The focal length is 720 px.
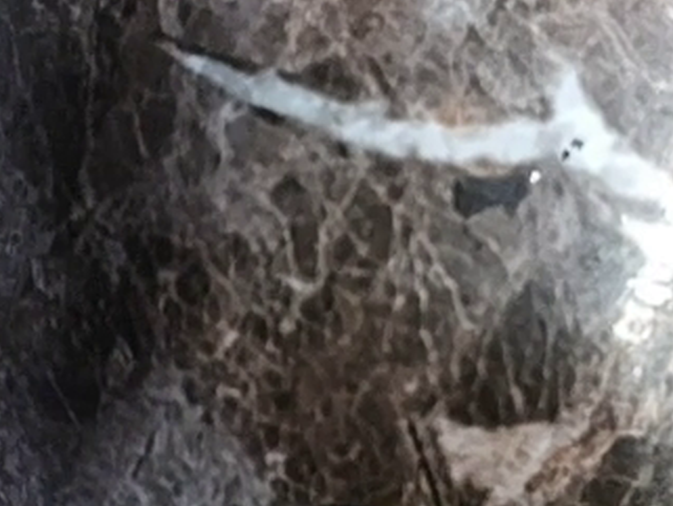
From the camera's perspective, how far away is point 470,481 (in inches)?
3.45

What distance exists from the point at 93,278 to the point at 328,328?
0.03 metres

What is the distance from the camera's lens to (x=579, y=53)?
0.07 metres

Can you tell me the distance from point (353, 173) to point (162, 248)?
0.03 meters

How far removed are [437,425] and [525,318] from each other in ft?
0.06

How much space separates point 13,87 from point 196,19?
2.6 centimetres

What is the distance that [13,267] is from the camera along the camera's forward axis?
0.09 m

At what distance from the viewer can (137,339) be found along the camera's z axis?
8.9 cm

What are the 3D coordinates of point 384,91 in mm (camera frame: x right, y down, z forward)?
(5, -18, 79)

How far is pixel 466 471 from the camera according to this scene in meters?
0.09

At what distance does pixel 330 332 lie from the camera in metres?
0.09

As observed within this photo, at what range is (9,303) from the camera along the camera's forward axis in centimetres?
9.0

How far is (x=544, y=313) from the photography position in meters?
0.08

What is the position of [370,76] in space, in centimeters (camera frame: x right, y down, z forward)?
(0.4, -2.0, 7.9)

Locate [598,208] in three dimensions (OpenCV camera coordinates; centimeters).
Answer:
(3.0, -0.5, 7.8)

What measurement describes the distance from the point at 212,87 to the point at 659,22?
0.05 m

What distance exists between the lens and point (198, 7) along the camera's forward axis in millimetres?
79
